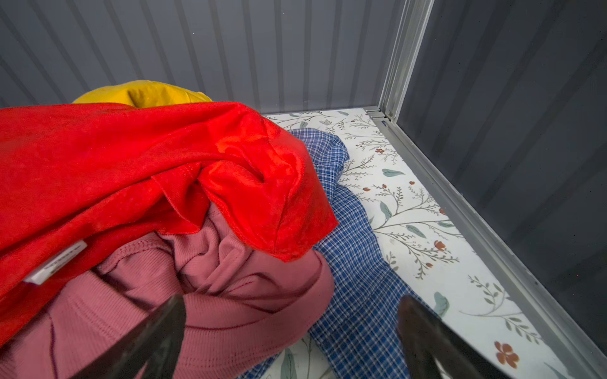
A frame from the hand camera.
Q: which direction should the robot hand go, and how much, to face the bright red cloth at (110, 172) straight on
A: left: 118 millimeters / up: 31 millimeters
Q: Is the gripper going to be short of the bright red cloth at (110, 172) even after moving 130 millimeters in the direction it points? (Y/N)
A: N
